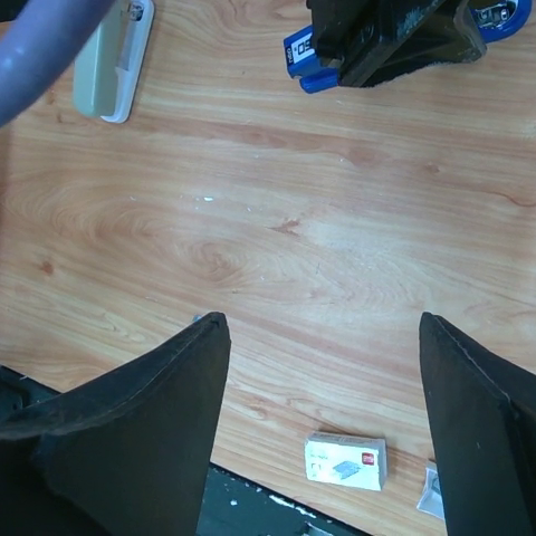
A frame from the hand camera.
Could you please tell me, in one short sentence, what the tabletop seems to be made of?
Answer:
The tabletop seems to be made of wood or a wood-look laminate.
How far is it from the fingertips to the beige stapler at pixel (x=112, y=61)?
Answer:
33.1 centimeters, roughly.
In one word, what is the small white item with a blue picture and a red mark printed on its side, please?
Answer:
Box
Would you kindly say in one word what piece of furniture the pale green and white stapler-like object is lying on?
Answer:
Table
